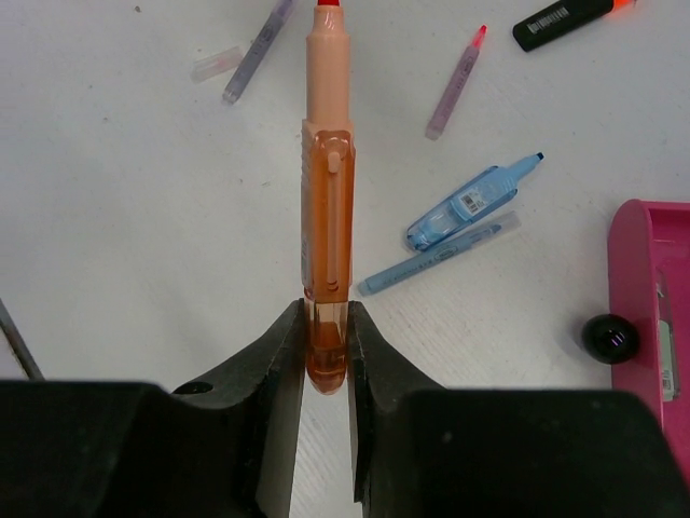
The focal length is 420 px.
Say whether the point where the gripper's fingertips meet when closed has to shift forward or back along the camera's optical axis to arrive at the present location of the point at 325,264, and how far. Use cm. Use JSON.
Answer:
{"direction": "back", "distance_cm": 3.7}

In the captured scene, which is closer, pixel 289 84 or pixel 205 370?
pixel 205 370

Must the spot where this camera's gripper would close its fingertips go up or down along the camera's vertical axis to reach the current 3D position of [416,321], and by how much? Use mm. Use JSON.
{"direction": "down", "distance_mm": 21}

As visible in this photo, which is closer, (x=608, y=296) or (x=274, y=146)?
(x=608, y=296)

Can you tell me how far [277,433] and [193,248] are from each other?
25.2 centimetres

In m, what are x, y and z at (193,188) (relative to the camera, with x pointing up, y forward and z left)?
(0.058, 0.315, 0.114)

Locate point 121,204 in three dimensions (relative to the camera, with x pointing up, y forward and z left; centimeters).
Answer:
(4.6, 31.5, 16.9)

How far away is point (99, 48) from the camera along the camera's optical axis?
1.139ft

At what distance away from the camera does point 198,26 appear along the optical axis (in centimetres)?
34.8

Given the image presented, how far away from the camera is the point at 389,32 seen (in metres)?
0.338

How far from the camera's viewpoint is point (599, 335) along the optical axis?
25.1 centimetres

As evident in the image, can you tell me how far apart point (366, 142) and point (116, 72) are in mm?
214

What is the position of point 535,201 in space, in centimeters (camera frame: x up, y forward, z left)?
(4.6, 30.2, -13.6)

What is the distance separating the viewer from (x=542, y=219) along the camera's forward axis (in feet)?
0.980

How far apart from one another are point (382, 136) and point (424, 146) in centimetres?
3.2

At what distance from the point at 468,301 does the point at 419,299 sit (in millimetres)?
33

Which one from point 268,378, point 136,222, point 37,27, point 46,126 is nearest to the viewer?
point 268,378

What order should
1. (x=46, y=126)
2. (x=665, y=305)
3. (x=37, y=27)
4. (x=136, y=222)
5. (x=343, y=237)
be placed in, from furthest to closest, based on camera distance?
(x=37, y=27) → (x=46, y=126) → (x=136, y=222) → (x=665, y=305) → (x=343, y=237)

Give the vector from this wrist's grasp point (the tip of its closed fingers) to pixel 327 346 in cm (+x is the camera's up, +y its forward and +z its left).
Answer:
(-0.7, -2.5, -0.1)

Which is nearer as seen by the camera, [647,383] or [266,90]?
[647,383]

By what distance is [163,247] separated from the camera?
0.306 meters

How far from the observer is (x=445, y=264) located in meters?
0.295

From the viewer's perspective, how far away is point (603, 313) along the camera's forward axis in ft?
0.927

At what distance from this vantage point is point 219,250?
304 millimetres

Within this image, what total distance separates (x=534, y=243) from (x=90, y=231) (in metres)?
0.323

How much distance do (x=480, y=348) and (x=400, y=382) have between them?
220 millimetres

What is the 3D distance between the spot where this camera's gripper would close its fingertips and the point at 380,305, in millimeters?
145
